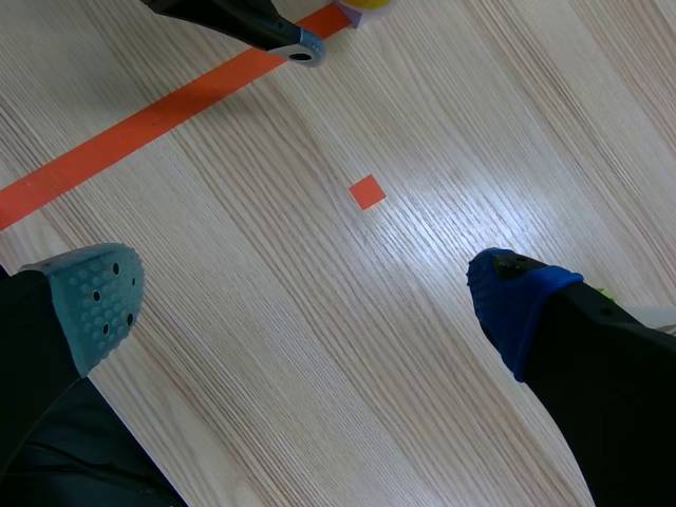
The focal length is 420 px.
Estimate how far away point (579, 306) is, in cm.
7.5
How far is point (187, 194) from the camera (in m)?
0.27
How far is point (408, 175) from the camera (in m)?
0.30
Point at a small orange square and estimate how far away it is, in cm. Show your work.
Pixel: (367, 192)
Edges: (359, 180), (374, 203)
Apparent span = √((374 - 359)² + (203 - 180)²) = 27 px
Actual span ≈ 1.9 cm
Depth = focal length × actual span / apparent span = 420 × 1.9 / 27 = 29.6 cm
